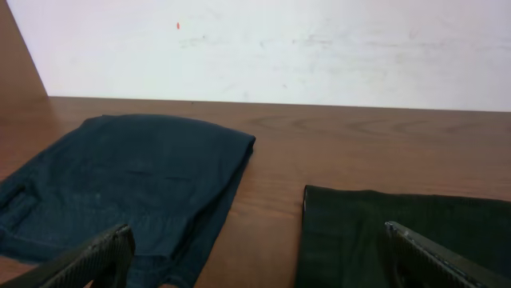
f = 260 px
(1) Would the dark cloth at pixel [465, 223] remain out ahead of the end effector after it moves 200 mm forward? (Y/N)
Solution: N.
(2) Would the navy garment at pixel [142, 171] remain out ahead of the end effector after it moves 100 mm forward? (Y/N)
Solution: Y.
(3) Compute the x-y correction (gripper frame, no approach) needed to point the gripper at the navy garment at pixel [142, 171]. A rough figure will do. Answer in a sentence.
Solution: Aligning the claw with the navy garment at pixel [142, 171] in the end effector's frame takes 141 mm to the left and 97 mm down.
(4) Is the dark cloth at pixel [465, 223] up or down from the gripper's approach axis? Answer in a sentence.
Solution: For pointing at the dark cloth at pixel [465, 223], the required vertical shift in the gripper frame is down.
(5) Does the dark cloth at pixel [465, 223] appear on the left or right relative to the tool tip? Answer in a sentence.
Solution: To bring the tool in line with the dark cloth at pixel [465, 223], nudge it right.
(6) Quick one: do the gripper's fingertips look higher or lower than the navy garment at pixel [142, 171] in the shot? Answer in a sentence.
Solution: The gripper's fingertips are lower in the shot.
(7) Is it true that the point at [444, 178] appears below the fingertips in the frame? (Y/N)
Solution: N.
